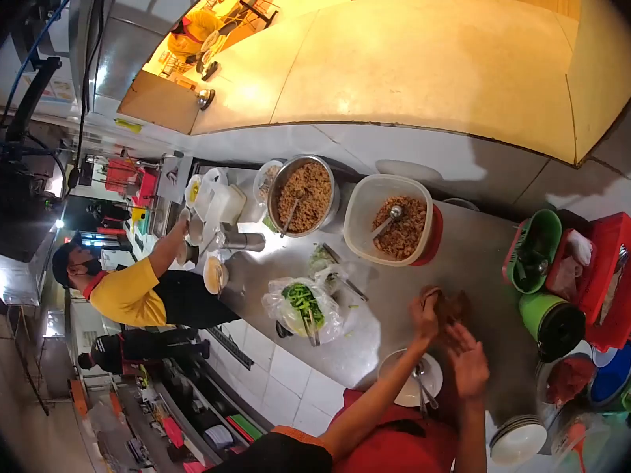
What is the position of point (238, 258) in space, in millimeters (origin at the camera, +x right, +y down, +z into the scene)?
(-325, 93, 985)

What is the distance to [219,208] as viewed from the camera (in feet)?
3.140

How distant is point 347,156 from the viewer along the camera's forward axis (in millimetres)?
601

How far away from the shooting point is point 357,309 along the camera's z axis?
659 millimetres

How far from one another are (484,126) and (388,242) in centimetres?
34.8

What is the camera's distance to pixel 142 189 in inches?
74.35

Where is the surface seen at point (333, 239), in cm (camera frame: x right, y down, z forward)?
(5.4, 1.0, 73.2)

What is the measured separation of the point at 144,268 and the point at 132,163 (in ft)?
5.596

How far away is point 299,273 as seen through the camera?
770 mm

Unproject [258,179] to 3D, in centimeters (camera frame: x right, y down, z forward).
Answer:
(-20.2, -20.3, 83.5)

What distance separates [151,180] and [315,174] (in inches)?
80.82

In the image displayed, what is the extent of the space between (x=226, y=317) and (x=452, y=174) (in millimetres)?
2559

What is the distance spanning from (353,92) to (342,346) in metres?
0.647

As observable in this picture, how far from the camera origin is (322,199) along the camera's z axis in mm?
667

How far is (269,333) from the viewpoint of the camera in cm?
85.1

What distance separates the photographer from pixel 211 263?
39.95 inches

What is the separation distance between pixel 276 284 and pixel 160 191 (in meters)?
1.519

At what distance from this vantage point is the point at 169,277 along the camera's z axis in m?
2.376
